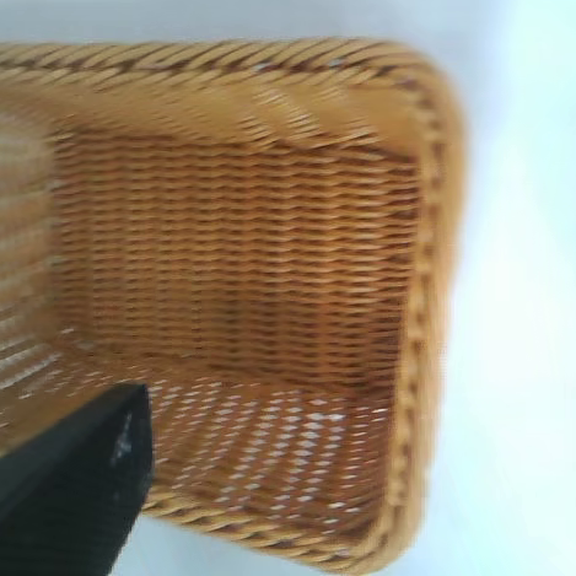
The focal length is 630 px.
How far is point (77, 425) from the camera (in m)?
0.098
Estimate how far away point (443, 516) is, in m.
0.315
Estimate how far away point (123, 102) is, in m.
0.275
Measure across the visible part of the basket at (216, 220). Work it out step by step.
Actual size ≈ 18.7 cm
Opposite edges: (218, 43), (218, 536)
Size in the image = 536 - 43 = 493 px
